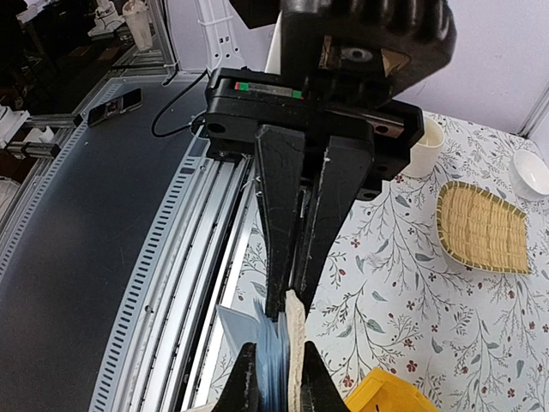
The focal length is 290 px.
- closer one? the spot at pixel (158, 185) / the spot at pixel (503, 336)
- the spot at pixel (503, 336)
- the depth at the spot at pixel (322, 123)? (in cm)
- about 11.3 cm
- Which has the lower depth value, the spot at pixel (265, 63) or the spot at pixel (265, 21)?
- the spot at pixel (265, 21)
